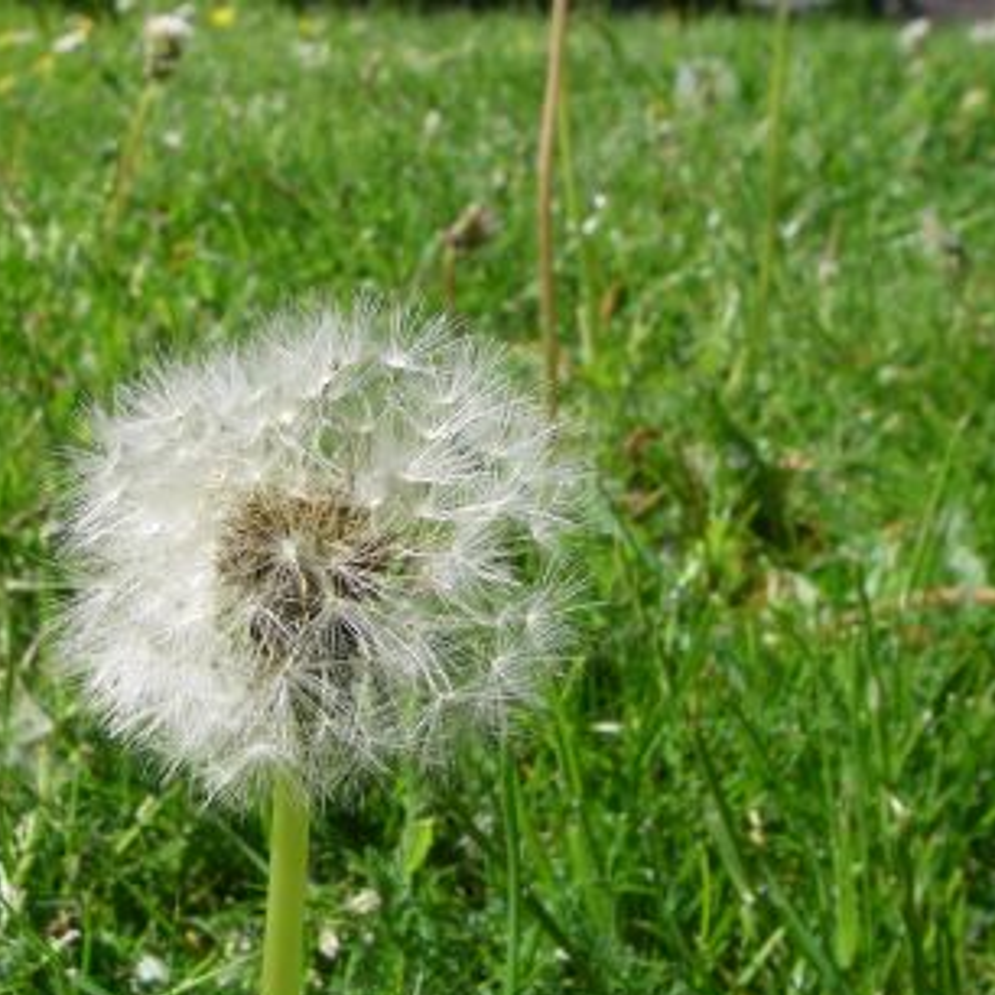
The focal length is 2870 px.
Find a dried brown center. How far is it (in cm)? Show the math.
Position in the image: (304, 573)
Edges: (268, 492), (343, 664)
Size in the image = √((343 − 268)² + (664 − 492)²) = 188 px
Actual size ≈ 1.7 cm
Distance from the camera = focal length × actual size ÷ size in the image = 2870 × 1.7 ÷ 188 = 26.0 cm
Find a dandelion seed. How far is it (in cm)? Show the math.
Position in the image: (320, 547)
Edges: (73, 664), (560, 437)
Size in the image = √((560 − 73)² + (664 − 437)²) = 537 px
Actual size ≈ 4.9 cm
Distance from the camera = focal length × actual size ÷ size in the image = 2870 × 4.9 ÷ 537 = 26.2 cm
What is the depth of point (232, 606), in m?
0.26
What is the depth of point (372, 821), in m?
0.35
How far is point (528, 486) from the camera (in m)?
0.27
